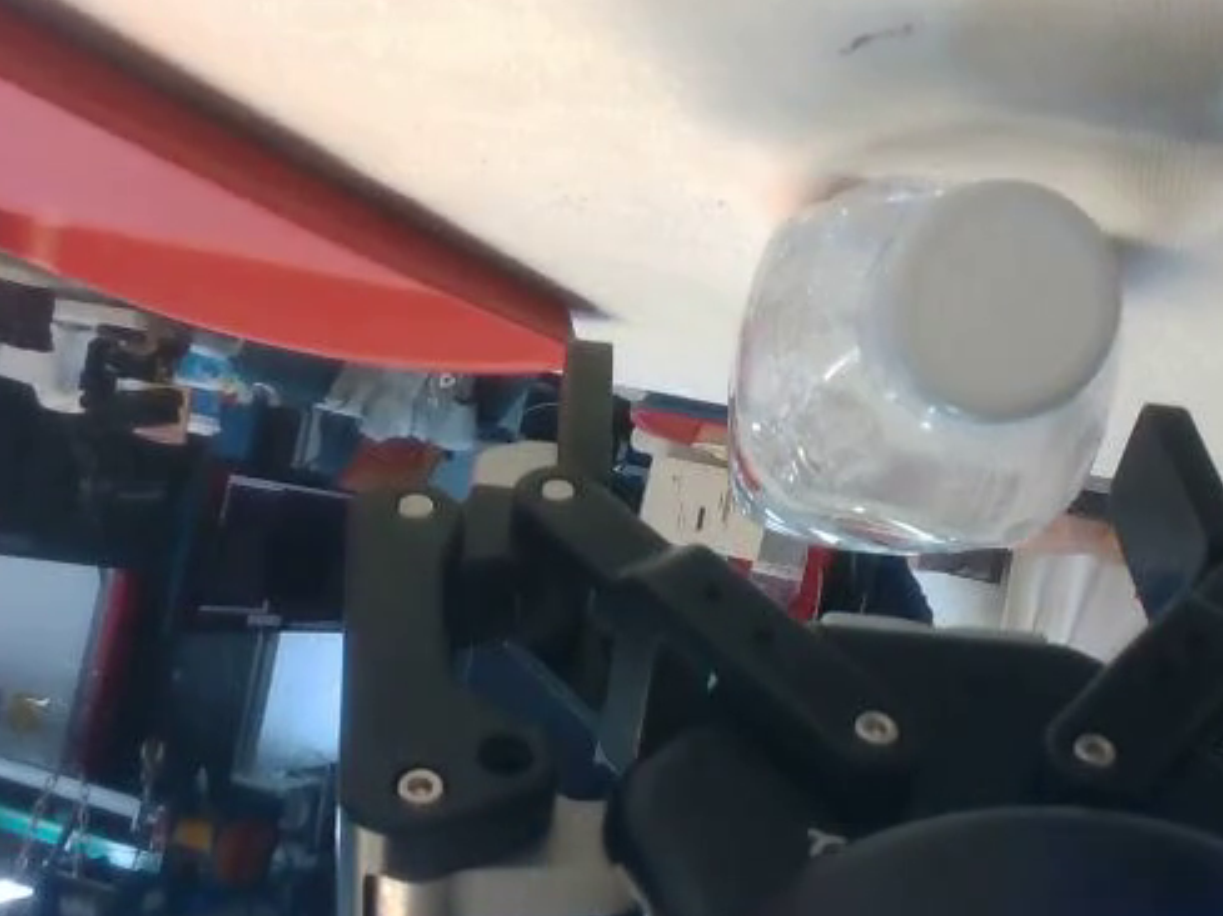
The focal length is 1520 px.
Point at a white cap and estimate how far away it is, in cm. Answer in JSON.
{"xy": [996, 309], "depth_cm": 19.7}
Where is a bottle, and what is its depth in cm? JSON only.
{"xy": [929, 326], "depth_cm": 20.0}
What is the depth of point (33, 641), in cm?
489.6
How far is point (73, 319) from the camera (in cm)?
223.8
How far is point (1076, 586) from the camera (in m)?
1.904
